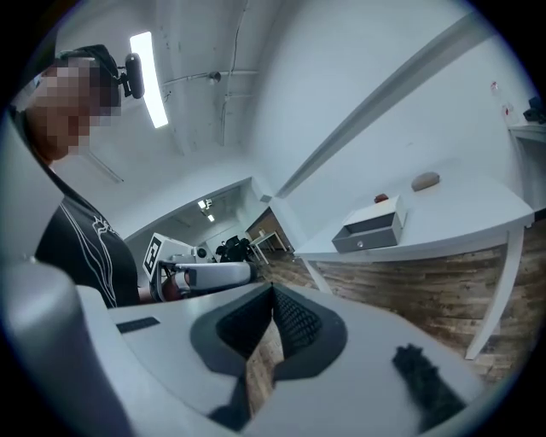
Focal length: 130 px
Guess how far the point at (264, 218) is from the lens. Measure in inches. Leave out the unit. 155.1
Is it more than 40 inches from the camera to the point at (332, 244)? No
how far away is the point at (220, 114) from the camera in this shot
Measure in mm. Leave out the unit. 1872
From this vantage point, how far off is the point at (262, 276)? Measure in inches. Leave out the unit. 112.4
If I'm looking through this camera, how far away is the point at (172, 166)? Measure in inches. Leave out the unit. 83.0
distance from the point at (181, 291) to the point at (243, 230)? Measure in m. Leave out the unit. 5.145
